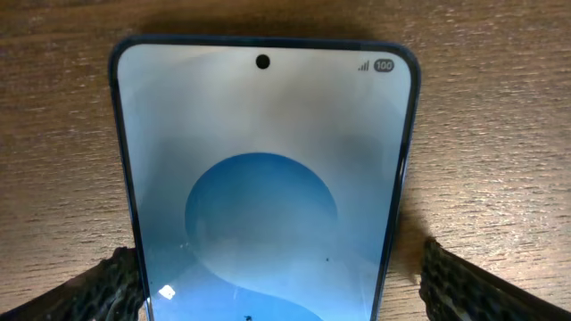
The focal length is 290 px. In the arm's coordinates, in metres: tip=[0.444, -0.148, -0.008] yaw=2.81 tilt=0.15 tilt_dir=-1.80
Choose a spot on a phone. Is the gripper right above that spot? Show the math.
Phone: at (264, 120)
Spot straight below the gripper: (283, 263)
Gap right in the picture ≈ -0.005 m
Gap up in the picture ≈ 0.048 m
Picture right, in the arm's axes = (cos(yaw), sin(yaw)) = (cos(2.81), sin(2.81)) = (-0.946, 0.326)
Picture up, in the arm's axes = (-sin(yaw), cos(yaw)) = (-0.326, -0.946)
Move = gap right * picture right + gap up * picture up = -0.005 * (-0.946, 0.326) + 0.048 * (-0.326, -0.946) = (-0.011, -0.047) m
New position = tip + move = (0.444, -0.148) + (-0.011, -0.047) = (0.433, -0.195) m
Length of the move = sqrt((-0.011)^2 + (-0.047)^2) = 0.048 m
Lined up (within 0.02 m)? 0.048 >= 0.02, so no
